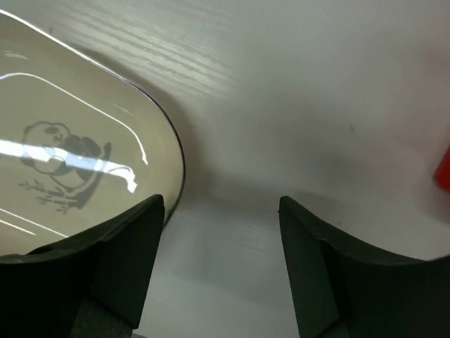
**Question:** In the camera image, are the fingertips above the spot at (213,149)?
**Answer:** no

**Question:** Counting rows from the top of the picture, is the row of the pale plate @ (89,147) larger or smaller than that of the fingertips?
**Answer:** smaller

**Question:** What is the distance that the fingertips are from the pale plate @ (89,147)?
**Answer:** 3.6 inches

